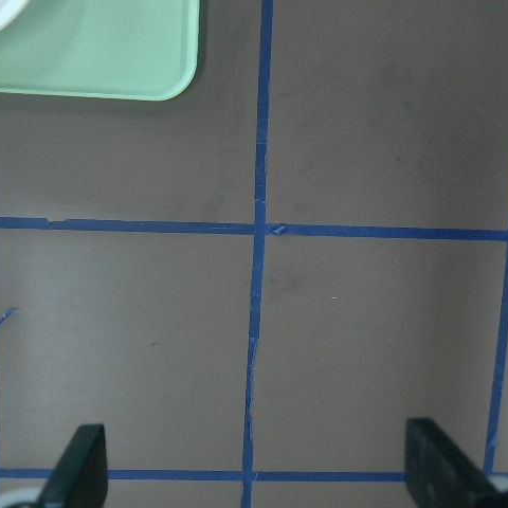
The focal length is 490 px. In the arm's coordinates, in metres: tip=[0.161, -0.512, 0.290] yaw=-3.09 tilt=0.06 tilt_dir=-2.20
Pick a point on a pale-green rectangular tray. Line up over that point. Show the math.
Pale-green rectangular tray: at (83, 48)
Going straight down, the gripper lands at: (219, 301)
Gap right in the image: about -0.112 m
Gap up in the image: about 0.222 m
Image right, in the arm's axes = (cos(yaw), sin(yaw)) = (cos(-3.09), sin(-3.09)) = (-0.999, -0.052)
Image up, in the arm's axes = (-sin(yaw), cos(yaw)) = (0.052, -0.999)
Move = gap right * image right + gap up * image up = -0.112 * (-0.999, -0.052) + 0.222 * (0.052, -0.999) = (0.123, -0.216) m
Goal = tip + move = (0.161, -0.512) + (0.123, -0.216) = (0.284, -0.728) m
Length of the move = sqrt(0.123^2 + (-0.216)^2) = 0.249 m
Lined up before the move (within 0.02 m)? 0.249 >= 0.02, so no
